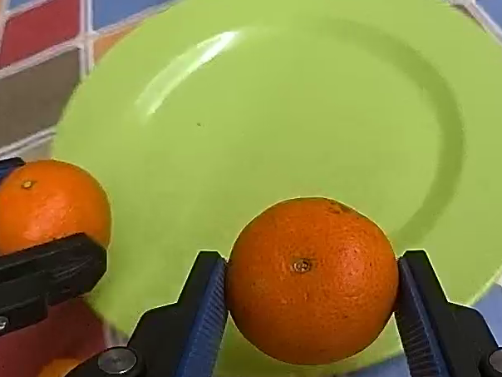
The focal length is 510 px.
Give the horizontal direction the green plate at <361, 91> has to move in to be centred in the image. left
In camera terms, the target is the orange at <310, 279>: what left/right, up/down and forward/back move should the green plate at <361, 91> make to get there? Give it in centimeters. left 2.4 cm, down 5.0 cm, back 13.8 cm
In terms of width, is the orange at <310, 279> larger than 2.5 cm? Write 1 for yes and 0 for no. 1
